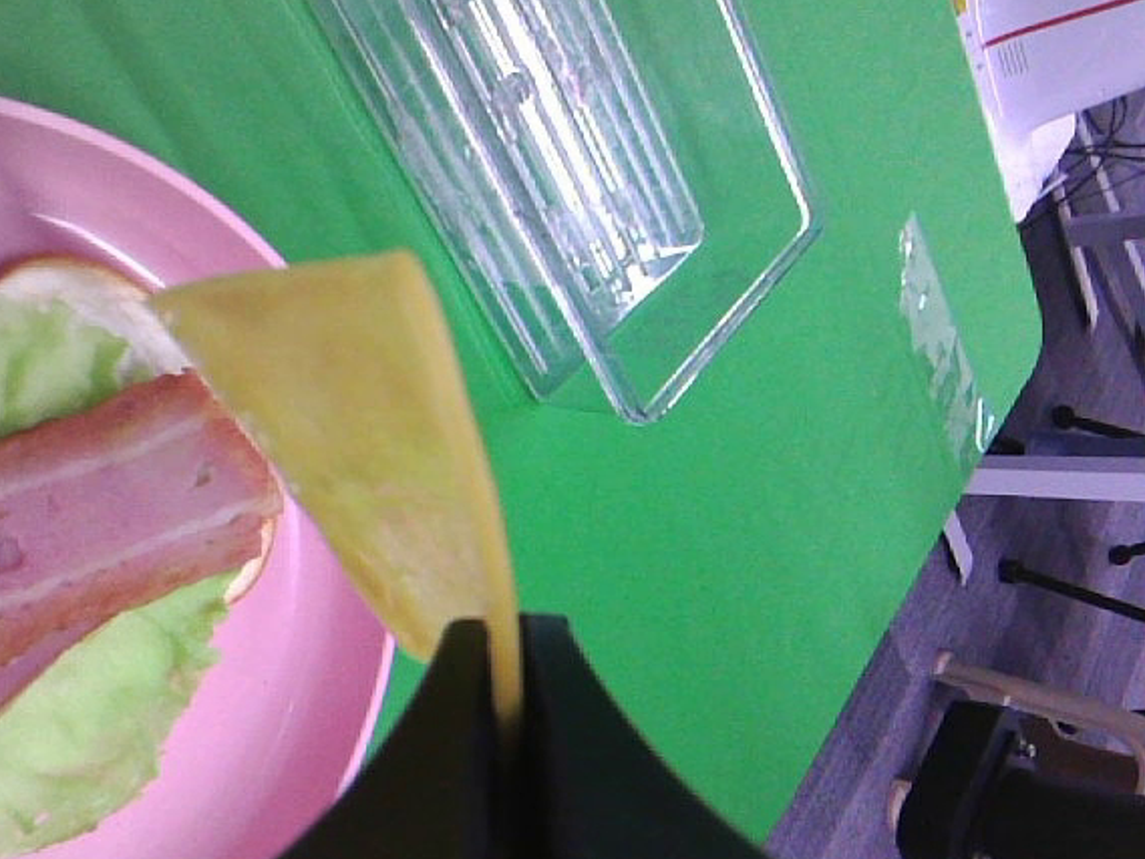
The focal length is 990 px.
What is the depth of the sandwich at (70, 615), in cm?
21.7
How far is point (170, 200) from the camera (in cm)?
23.3
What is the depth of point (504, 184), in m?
0.278
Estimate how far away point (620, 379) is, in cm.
30.0
